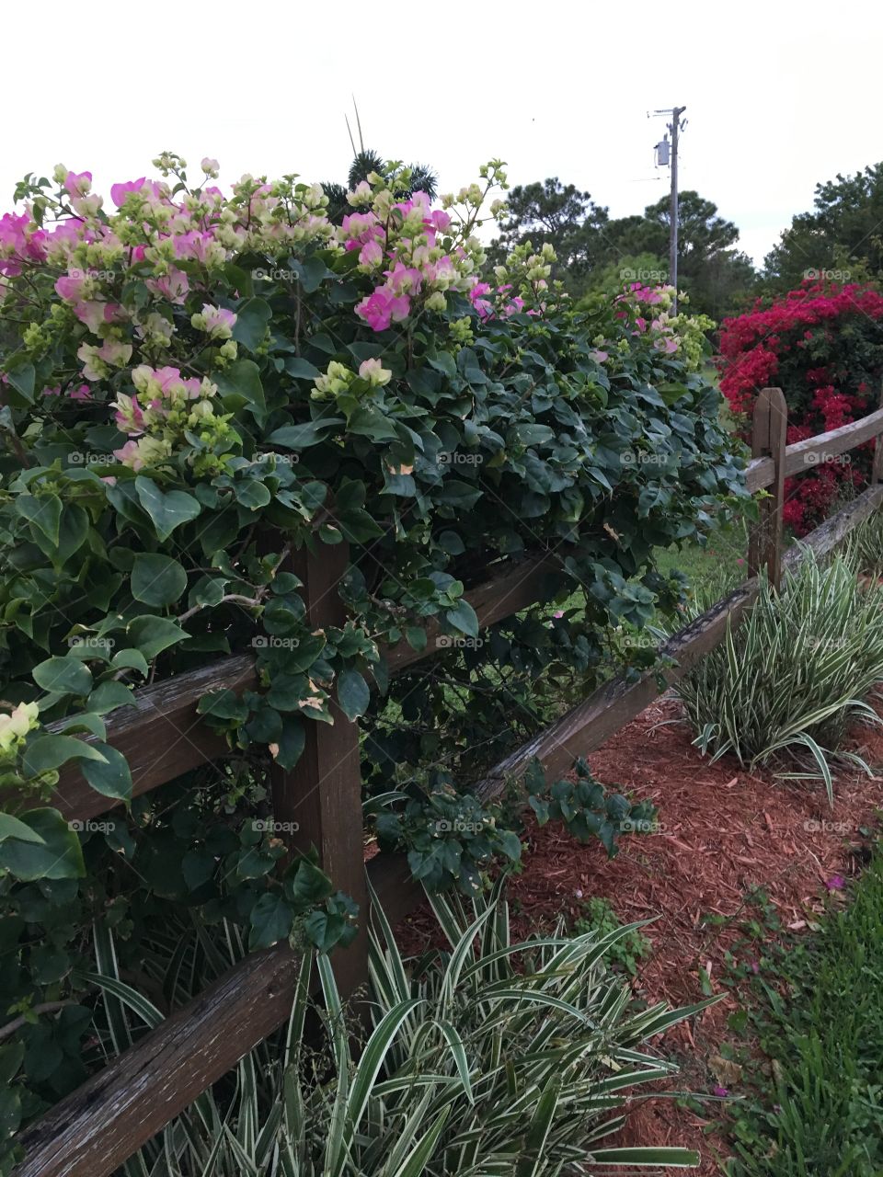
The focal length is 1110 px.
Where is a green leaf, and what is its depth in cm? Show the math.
Pixel: (55, 753)
Edge pixels: (24, 759), (93, 748)
Size in pixels = √((93 − 24)² + (759 − 748)²) = 70 px
Physical size ≈ 10.8 cm
Distance from the camera = focal length × physical size / size in pixels = 1110 × 10.8 / 70 = 171.3 cm
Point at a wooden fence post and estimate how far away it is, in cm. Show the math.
Pixel: (327, 773)
Edge pixels: (316, 551), (341, 992)
Size in pixels = √((341 − 316)² + (992 − 551)²) = 442 px
Physical size ≈ 100.8 cm
Distance from the camera = focal length × physical size / size in pixels = 1110 × 100.8 / 442 = 253.1 cm
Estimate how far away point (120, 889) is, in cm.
254.3
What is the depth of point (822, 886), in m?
3.769
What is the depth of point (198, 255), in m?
2.235
